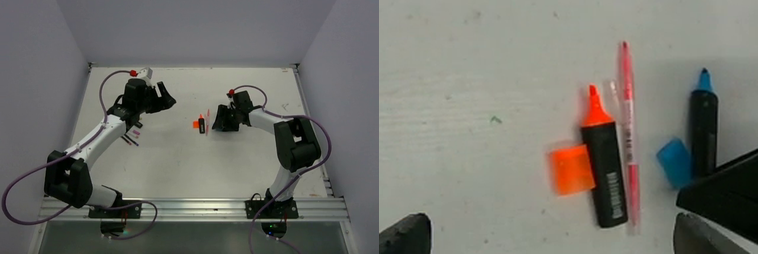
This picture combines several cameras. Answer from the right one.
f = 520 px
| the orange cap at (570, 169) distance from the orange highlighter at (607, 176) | 1.1 inches |
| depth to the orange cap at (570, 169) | 13.8 inches |
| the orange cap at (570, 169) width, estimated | 1.1 inches |
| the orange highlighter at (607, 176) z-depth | 14.3 inches |
